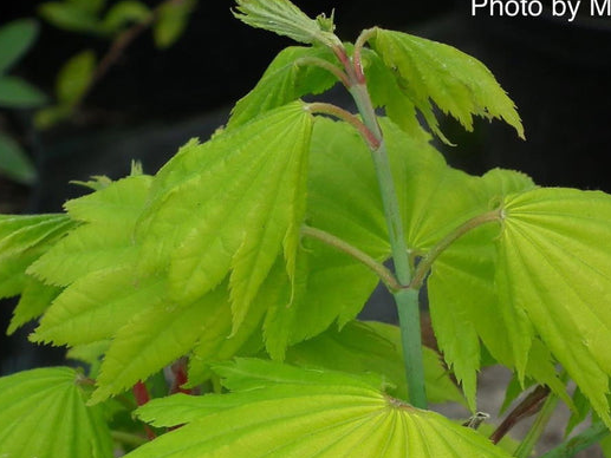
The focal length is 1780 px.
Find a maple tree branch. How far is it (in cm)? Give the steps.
Pixel: (398, 250)
Endpoints: (361, 59), (424, 406)
Size in the image = √((424 - 361)² + (406 - 59)²) = 353 px
Physical size ≈ 6.2 cm
Distance from the camera = focal length × physical size / size in the image = 1780 × 6.2 / 353 = 31.3 cm
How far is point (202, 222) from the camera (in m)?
0.296
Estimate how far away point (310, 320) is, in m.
0.325
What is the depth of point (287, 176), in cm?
29.6
